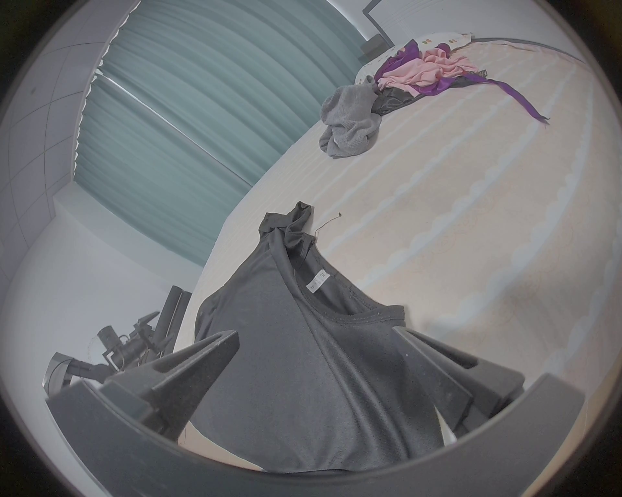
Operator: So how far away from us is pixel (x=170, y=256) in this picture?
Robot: 2.03 meters
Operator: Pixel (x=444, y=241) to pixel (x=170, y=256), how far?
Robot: 2.90 meters
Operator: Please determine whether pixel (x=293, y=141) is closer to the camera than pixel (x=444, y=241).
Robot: nope
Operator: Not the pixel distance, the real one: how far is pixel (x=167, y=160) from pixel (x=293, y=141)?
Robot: 1.30 meters
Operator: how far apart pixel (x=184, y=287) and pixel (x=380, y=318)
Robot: 2.71 meters
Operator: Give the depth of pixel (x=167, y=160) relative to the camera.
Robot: 1.25 meters
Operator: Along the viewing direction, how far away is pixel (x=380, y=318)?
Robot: 0.12 meters
